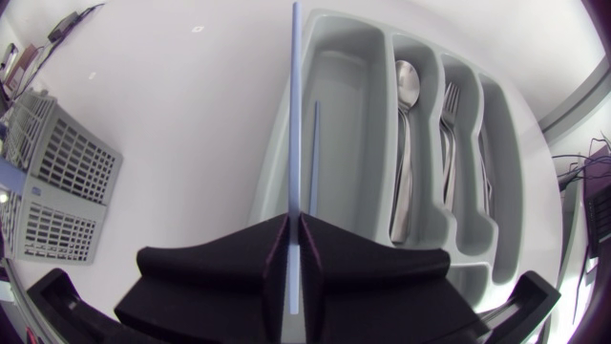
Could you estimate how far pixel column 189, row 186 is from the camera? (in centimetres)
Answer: Roughly 18.5 centimetres.
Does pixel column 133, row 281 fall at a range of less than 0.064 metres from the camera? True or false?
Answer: false
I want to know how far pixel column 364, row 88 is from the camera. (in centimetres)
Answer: Pixel column 364, row 88 sits about 22.8 centimetres away.
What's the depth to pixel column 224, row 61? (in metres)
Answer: Somewhere near 0.243 metres.
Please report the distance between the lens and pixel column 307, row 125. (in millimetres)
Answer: Roughly 209 millimetres from the viewpoint.
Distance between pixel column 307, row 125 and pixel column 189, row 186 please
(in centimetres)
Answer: 12.8 centimetres
